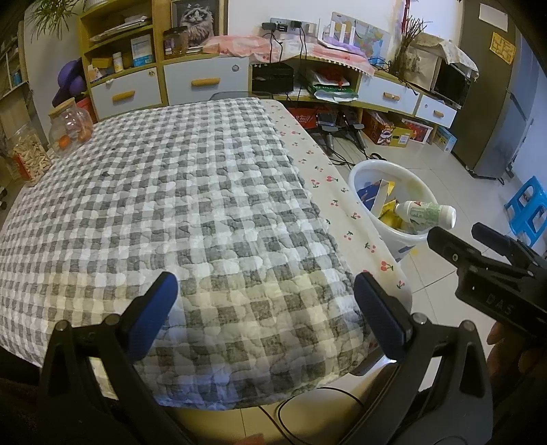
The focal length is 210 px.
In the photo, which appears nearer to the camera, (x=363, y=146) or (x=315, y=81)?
(x=315, y=81)

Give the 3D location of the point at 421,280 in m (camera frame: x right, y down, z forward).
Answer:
(0.499, 0.209, 0.511)

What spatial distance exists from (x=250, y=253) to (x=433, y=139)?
1839mm

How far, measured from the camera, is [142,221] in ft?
0.743

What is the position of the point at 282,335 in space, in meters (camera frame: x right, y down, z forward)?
(0.015, 0.099, 0.153)

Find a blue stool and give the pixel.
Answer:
[527, 208]

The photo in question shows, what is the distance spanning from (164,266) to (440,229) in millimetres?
248

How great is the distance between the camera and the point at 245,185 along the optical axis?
0.274 m

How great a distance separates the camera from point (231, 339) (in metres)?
0.149

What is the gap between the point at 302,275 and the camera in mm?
193

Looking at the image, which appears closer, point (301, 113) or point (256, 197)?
point (256, 197)

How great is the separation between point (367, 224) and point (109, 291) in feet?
1.010

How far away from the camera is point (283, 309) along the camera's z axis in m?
0.170

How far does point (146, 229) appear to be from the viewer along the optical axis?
0.719 ft

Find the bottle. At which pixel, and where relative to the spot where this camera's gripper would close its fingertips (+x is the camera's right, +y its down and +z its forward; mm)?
(426, 212), offset (246, -39, 121)

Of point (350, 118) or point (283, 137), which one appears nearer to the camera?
point (283, 137)

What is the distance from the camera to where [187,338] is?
14.6 centimetres

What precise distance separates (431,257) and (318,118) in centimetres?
76.1

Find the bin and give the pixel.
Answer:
(393, 236)

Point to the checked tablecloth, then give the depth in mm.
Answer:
(171, 205), 246 mm

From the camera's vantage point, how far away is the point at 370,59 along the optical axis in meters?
0.895
